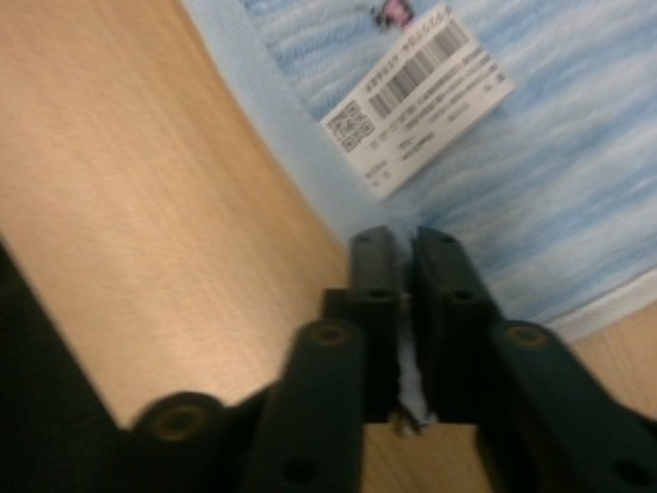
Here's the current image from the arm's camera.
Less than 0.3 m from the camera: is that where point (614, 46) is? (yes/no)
Yes.
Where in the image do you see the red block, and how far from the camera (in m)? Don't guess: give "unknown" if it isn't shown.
unknown
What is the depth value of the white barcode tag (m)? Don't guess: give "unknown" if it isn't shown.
It's 0.120 m away.
